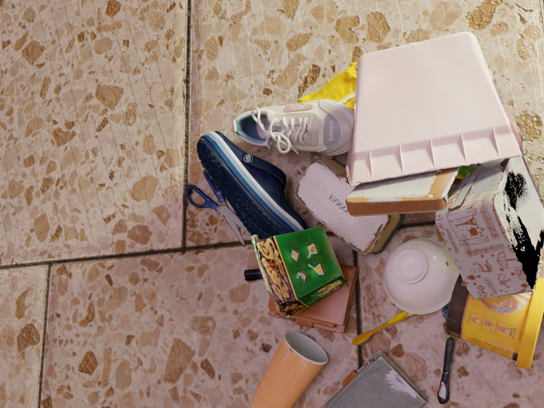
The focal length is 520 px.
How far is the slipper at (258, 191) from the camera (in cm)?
88.1
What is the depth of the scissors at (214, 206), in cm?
94.4
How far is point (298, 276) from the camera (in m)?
0.718
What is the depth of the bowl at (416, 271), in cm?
76.4
